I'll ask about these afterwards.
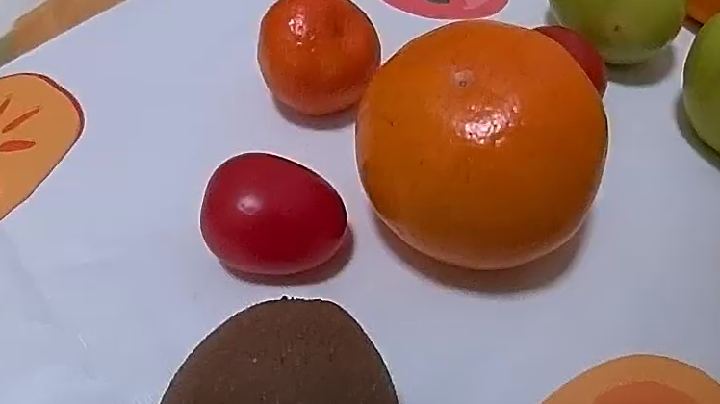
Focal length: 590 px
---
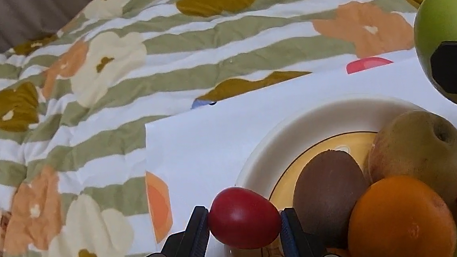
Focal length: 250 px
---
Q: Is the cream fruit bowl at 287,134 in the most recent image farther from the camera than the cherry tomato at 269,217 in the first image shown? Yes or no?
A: yes
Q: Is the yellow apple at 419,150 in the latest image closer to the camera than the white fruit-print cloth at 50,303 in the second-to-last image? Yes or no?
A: yes
